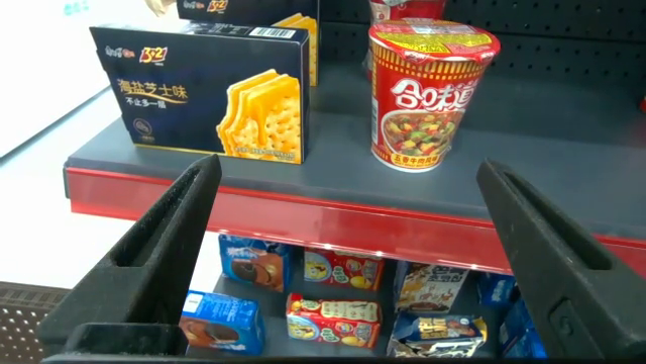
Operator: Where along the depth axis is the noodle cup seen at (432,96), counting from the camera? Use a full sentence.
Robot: Along the camera's viewing axis, the noodle cup seen at (432,96) is 0.276 meters out.
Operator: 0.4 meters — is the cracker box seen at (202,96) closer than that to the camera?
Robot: yes
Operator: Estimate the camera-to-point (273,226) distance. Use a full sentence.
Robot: From where the picture was taken, point (273,226) is about 0.334 meters away.
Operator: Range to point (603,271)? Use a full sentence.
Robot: The camera is separated from point (603,271) by 0.078 meters.
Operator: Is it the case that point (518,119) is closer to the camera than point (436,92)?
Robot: no
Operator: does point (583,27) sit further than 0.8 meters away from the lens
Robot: no
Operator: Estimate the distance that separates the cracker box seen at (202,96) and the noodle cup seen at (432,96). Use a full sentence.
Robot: The distance from the cracker box seen at (202,96) to the noodle cup seen at (432,96) is 0.216 meters.
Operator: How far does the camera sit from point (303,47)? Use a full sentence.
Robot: Along the camera's viewing axis, point (303,47) is 0.281 meters out.
